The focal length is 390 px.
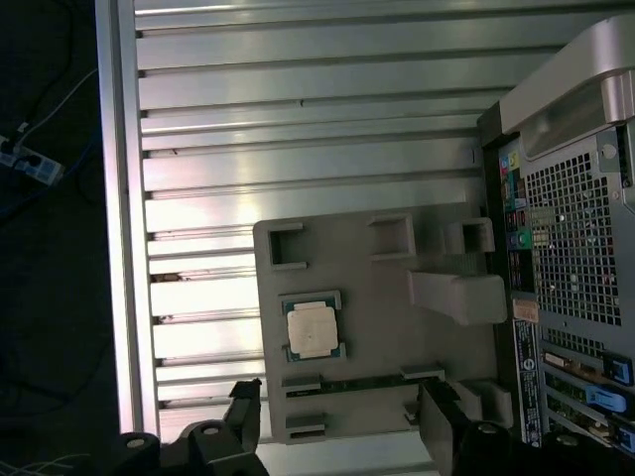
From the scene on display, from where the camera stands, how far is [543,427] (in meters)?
0.356

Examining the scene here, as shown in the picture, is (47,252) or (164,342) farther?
(47,252)

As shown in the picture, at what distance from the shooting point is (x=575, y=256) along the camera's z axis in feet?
0.887

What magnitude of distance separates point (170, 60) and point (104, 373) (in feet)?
3.577

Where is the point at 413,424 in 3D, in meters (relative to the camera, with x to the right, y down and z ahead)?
(0.086, 0.164, 0.351)

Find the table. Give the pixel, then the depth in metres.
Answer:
(298, 99), 0.380 metres

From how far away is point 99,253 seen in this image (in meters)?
1.179

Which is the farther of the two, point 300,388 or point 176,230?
point 176,230

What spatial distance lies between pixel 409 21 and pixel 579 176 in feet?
0.762

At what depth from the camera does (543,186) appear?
0.302m

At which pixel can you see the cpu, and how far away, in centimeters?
(312, 330), 35.1 centimeters

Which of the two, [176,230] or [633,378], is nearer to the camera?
[633,378]

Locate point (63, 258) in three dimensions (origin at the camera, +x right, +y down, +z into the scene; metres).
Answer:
(-0.768, 0.047, 1.174)

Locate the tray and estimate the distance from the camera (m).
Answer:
(382, 297), 0.368 m

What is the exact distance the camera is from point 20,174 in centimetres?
116.1

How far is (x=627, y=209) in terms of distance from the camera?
0.731 ft

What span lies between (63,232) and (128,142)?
3.273ft

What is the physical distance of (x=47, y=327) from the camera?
1168mm

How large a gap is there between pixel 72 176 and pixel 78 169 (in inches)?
1.08

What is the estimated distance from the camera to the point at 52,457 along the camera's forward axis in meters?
1.164
